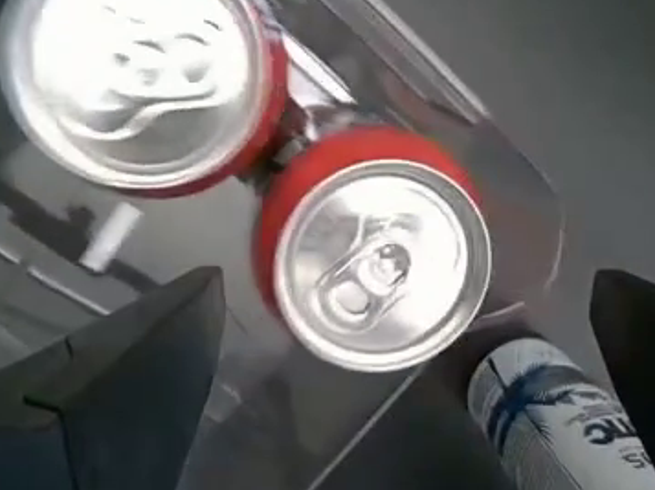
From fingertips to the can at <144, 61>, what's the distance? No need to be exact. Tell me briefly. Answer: It measures 8 centimeters.
